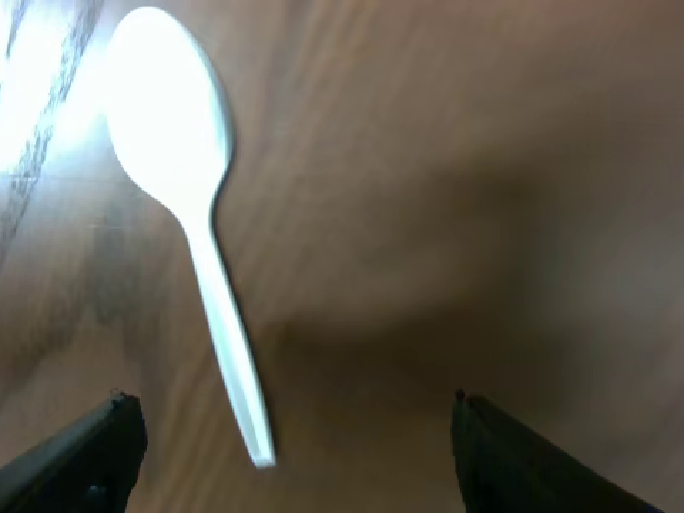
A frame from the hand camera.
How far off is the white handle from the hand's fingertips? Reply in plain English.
Distance is 8.4 cm.

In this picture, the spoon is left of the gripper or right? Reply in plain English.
Going by the photo, left.

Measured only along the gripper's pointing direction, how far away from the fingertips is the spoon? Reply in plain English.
8.8 cm ahead.

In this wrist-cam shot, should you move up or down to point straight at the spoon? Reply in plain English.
Up, toward the spoon.

